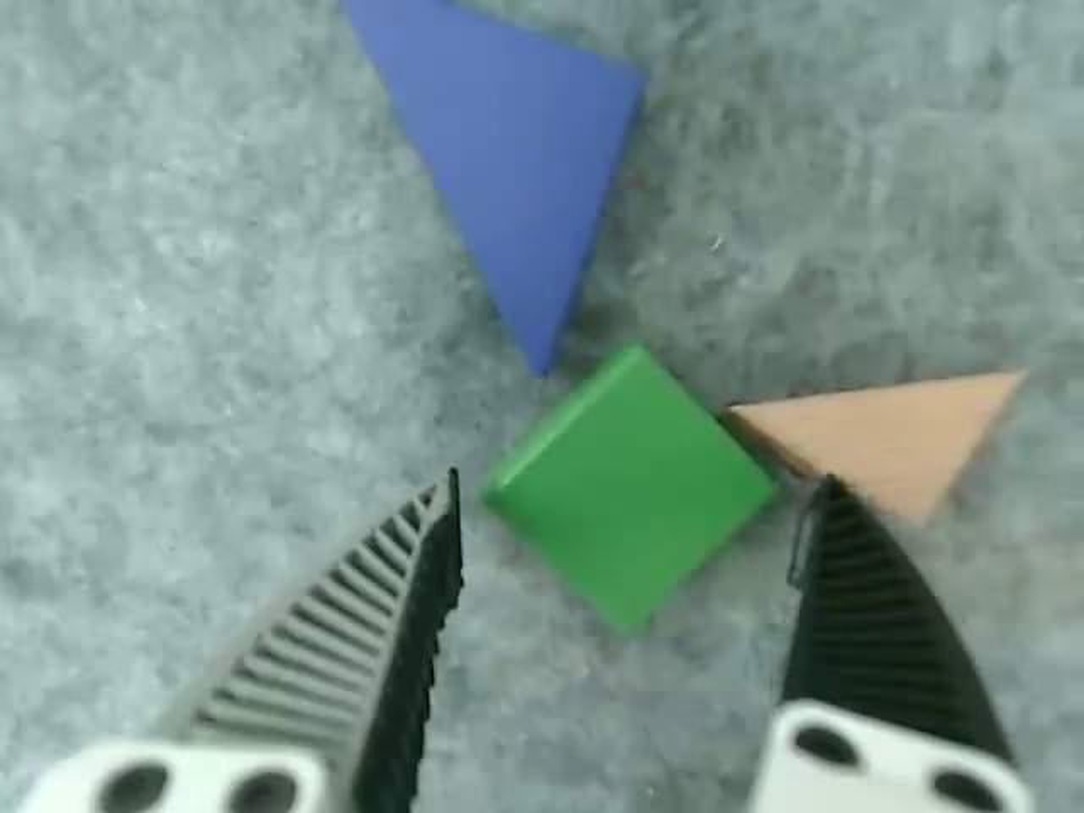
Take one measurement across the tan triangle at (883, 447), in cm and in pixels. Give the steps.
Physical size ≈ 1.9 cm
Edges: (876, 389), (891, 511)
Apparent size = √((891 − 876)² + (511 − 389)²) = 123 px
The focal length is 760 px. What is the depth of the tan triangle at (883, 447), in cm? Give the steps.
Distance = focal length × physical size ÷ apparent size = 760 × 1.9 ÷ 123 = 11.7 cm
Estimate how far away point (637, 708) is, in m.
0.141
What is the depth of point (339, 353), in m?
0.126
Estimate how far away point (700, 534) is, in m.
0.124
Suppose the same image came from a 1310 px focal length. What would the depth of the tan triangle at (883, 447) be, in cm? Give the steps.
Distance = focal length × physical size ÷ apparent size = 1310 × 1.9 ÷ 123 = 20.2 cm
